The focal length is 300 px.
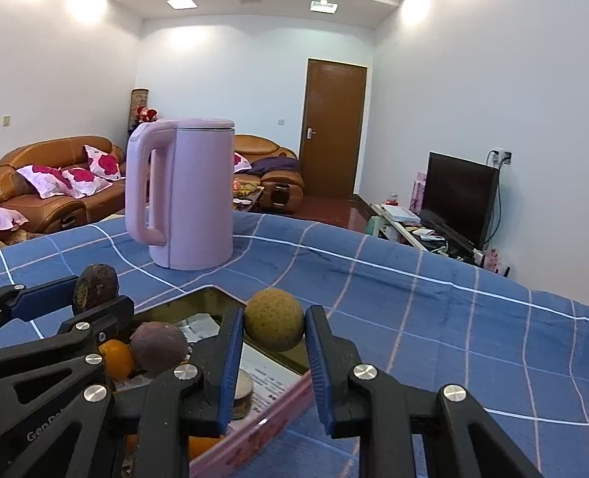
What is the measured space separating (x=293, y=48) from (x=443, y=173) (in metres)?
3.15

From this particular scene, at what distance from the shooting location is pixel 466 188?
5.022 feet

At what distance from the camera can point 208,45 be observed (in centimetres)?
360.5

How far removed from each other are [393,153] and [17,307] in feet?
11.24

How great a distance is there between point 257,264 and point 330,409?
15.51 inches

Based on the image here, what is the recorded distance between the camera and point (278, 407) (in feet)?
0.58

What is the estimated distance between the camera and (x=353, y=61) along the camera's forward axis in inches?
150.50

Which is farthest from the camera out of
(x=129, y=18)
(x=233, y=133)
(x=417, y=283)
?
(x=129, y=18)

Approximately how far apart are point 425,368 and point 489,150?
1.74 meters

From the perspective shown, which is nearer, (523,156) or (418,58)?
(523,156)

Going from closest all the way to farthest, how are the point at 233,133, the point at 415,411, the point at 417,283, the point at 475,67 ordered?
1. the point at 415,411
2. the point at 417,283
3. the point at 233,133
4. the point at 475,67

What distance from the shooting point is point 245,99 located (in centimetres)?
390.4

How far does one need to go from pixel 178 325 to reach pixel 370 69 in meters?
4.60

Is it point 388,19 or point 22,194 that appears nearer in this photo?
point 22,194

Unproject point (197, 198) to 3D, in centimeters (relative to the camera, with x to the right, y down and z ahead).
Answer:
(-13.1, -5.5, 39.2)

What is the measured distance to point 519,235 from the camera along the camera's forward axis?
1.23m

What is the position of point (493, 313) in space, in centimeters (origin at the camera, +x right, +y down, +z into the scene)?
(26.2, 9.7, 32.5)

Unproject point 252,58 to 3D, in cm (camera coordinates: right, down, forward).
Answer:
(-55.1, -258.1, 372.4)

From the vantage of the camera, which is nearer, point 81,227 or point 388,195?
point 81,227

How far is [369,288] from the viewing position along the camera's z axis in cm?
39.3

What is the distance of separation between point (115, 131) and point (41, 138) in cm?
144.3

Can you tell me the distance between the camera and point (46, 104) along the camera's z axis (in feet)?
6.66

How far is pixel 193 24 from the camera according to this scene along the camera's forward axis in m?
3.47
